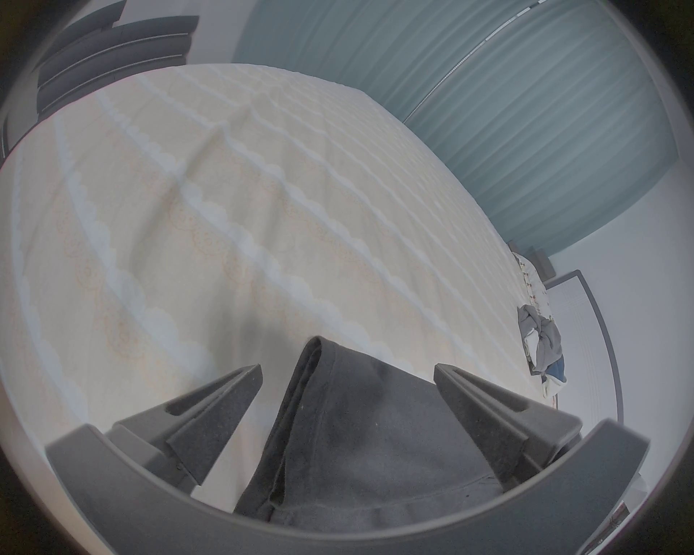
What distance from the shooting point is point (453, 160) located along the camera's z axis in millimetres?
1075

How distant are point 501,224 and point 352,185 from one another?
1.66 metres

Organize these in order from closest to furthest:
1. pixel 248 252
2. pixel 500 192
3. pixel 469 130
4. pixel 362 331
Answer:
pixel 248 252 < pixel 362 331 < pixel 469 130 < pixel 500 192

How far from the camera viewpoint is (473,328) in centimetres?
25.2

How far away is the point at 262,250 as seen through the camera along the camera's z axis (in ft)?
0.41

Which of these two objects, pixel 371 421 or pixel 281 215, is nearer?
pixel 371 421

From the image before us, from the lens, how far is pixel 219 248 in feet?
0.36

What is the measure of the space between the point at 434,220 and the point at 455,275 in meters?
0.12

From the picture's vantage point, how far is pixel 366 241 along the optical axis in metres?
0.19

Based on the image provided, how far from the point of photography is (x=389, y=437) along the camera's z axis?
0.10 metres

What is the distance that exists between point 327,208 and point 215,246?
111 millimetres

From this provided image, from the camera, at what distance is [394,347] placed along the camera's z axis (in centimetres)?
15.5

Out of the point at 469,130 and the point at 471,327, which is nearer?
the point at 471,327

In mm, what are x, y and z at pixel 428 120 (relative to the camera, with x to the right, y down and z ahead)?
(540, -1037, 951)

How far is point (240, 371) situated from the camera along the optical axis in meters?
0.07

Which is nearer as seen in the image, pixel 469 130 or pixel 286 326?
pixel 286 326

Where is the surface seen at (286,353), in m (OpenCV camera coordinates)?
(-0.037, 0.046, 0.107)

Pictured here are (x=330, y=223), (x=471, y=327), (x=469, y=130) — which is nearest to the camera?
(x=330, y=223)

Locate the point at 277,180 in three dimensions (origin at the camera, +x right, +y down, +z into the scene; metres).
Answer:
(-0.066, -0.092, 0.159)

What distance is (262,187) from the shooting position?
147mm

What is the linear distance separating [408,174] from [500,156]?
1219mm

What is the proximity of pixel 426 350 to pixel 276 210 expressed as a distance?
0.19 metres

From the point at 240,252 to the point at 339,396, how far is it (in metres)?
0.11
